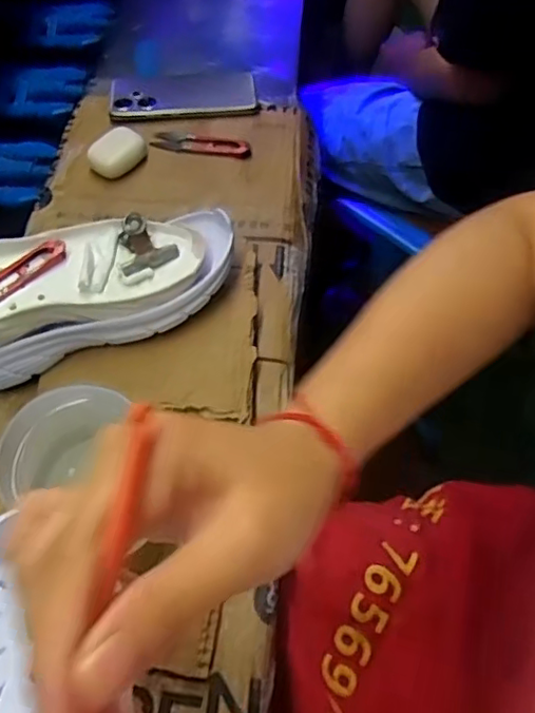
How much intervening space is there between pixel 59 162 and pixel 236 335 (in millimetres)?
287

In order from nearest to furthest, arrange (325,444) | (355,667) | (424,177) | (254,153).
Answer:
(325,444), (355,667), (254,153), (424,177)

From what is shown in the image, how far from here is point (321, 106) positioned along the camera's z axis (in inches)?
34.00

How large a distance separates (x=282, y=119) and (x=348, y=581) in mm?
454

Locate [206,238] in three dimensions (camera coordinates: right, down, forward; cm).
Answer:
(-5.1, -9.9, 52.7)

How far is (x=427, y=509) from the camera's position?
540mm

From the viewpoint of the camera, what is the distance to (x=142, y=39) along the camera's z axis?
726 millimetres

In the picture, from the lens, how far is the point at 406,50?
90.9 centimetres

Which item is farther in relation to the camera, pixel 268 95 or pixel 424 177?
pixel 424 177

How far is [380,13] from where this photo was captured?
3.658 ft

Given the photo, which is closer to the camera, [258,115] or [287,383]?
[287,383]

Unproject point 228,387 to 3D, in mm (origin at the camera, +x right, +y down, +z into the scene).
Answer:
(-31, 22, 497)

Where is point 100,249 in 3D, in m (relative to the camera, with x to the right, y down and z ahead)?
(-0.136, -0.088, 0.509)

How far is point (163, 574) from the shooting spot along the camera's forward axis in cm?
18.4

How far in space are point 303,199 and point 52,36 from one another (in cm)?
48.2

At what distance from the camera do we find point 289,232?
596 mm

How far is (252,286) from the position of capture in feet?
1.765

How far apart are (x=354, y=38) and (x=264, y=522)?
4.370 ft

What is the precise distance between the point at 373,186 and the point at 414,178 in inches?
2.32

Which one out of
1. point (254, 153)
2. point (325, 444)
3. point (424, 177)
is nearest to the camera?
point (325, 444)

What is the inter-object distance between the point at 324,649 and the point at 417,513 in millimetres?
127

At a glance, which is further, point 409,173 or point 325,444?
point 409,173

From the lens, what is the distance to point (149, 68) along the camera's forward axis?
72.5 centimetres
